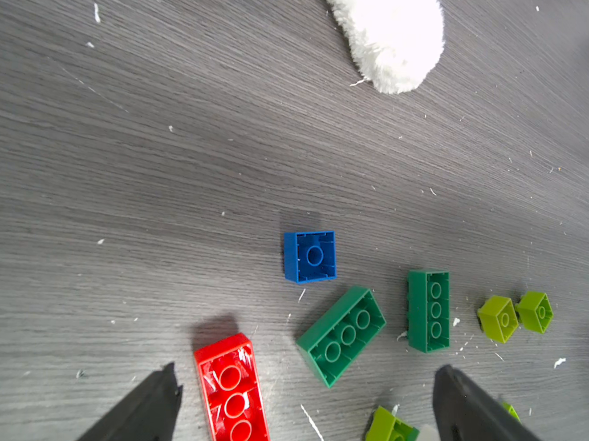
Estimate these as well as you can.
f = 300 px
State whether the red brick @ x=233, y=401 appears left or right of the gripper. Left
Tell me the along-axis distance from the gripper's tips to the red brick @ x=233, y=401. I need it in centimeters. Roughly 5.2cm
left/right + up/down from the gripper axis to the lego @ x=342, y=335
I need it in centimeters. Right 3.1cm, down 8.2cm
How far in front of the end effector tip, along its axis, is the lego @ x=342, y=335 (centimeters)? Roughly 9.8cm
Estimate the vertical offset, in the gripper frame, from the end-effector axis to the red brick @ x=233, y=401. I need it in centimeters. Down 8.4cm
